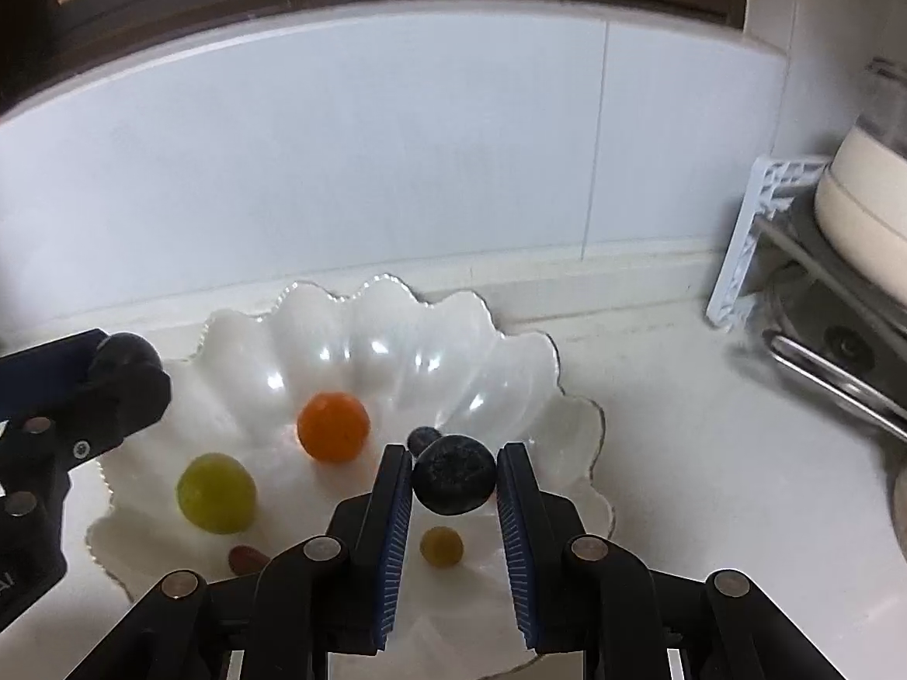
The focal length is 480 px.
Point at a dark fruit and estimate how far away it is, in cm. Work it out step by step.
Pixel: (456, 473)
Edge pixels: (426, 448), (482, 504)
Size in the image = √((482 − 426)² + (504 − 448)²) = 79 px
Physical size ≈ 2.1 cm
Depth = focal length × physical size / size in the image = 480 × 2.1 / 79 = 12.8 cm
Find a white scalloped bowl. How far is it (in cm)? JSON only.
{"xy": [422, 364], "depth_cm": 32.4}
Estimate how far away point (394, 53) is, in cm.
26.4
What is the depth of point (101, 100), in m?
0.233
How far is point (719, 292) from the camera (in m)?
0.357
